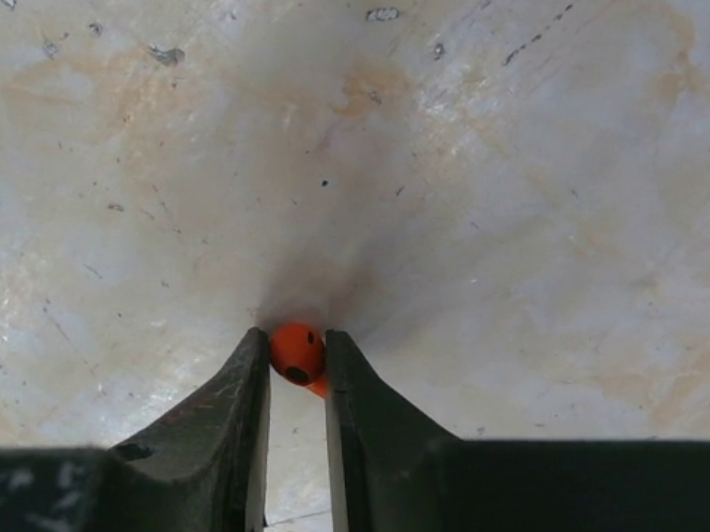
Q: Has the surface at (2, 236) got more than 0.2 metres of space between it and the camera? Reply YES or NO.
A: NO
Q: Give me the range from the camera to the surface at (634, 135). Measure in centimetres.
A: 12.4
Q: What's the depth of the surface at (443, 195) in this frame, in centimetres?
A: 13.0
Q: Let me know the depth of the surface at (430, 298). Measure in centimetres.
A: 14.5
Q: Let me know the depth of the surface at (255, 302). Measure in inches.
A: 5.7
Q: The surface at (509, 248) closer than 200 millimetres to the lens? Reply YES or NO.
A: YES
